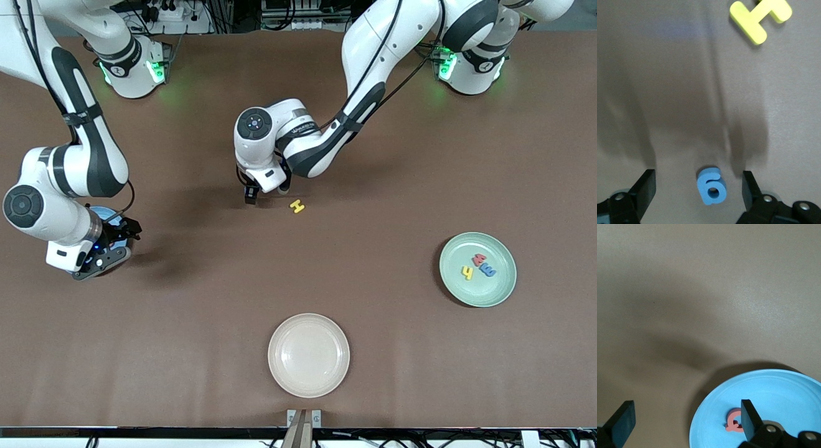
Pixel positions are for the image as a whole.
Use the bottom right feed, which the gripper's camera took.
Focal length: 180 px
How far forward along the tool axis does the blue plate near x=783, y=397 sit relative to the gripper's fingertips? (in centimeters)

Around 6.1 cm forward.

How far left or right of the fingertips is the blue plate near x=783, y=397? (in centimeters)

11.7 cm right, roughly.

